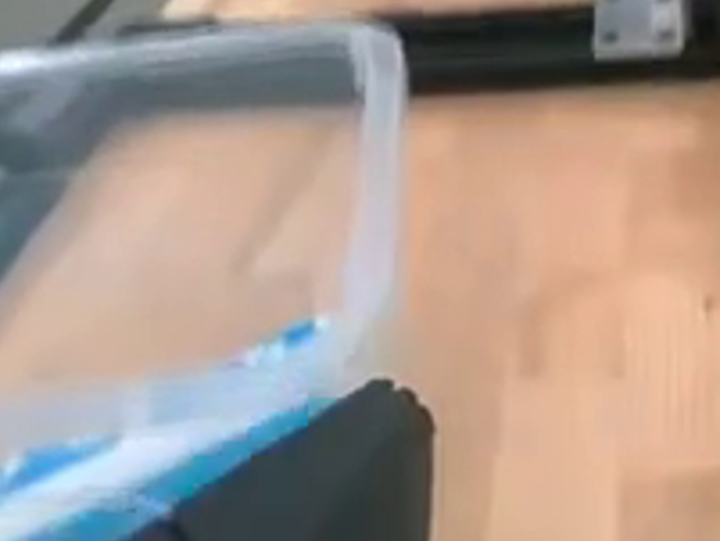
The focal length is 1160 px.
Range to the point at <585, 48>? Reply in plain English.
Seen from the camera, the point at <585, 48> lies at a depth of 62.9 cm.
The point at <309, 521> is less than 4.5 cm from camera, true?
no
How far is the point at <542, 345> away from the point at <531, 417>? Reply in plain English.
The vector from the point at <542, 345> to the point at <531, 417> has a length of 4.0 cm.
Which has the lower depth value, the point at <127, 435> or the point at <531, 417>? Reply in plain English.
Of the two, the point at <127, 435> and the point at <531, 417>, the one nearest the camera is the point at <127, 435>.
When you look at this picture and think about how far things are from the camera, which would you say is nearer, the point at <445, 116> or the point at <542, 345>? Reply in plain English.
In the depth comparison of the point at <445, 116> and the point at <542, 345>, the closer one is the point at <542, 345>.
